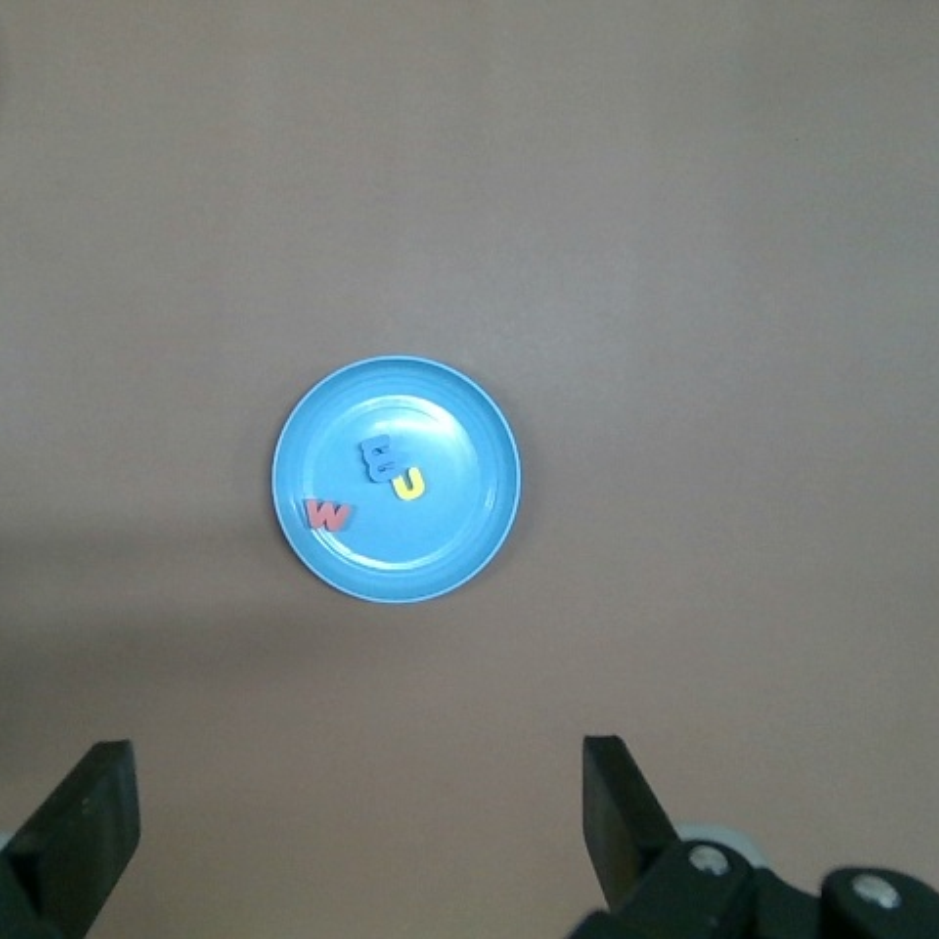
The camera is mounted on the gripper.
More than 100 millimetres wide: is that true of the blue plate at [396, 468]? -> Yes
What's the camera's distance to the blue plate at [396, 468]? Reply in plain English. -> The range from the camera to the blue plate at [396, 468] is 61.8 centimetres.
